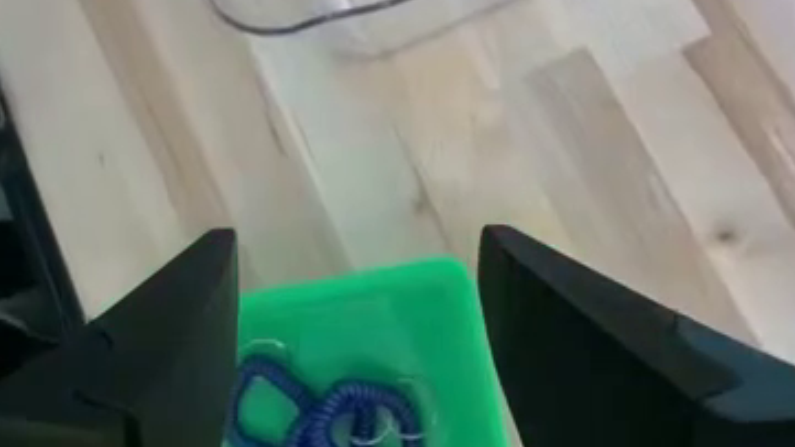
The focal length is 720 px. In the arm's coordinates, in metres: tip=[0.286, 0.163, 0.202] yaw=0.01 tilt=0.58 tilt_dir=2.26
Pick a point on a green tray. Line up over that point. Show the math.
Green tray: at (384, 324)
Spot straight below the gripper: (518, 228)
Gap right in the picture ≈ -0.056 m
Gap up in the picture ≈ -0.042 m
Picture right, in the arm's axes = (cos(yaw), sin(yaw)) = (cos(0.01), sin(0.01)) = (1.000, 0.010)
Picture up, in the arm's axes = (-sin(yaw), cos(yaw)) = (-0.010, 1.000)
Move = gap right · picture right + gap up · picture up = -0.056 · (1.000, 0.010) + (-0.042) · (-0.010, 1.000) = (-0.056, -0.043) m
Goal = tip + move = (0.286, 0.163) + (-0.056, -0.043) = (0.230, 0.120) m
Distance to move = √((-0.056)² + (-0.043)²) = 0.071 m
Lined up to begin with (within 0.02 m)? 0.071 ≥ 0.02, so no
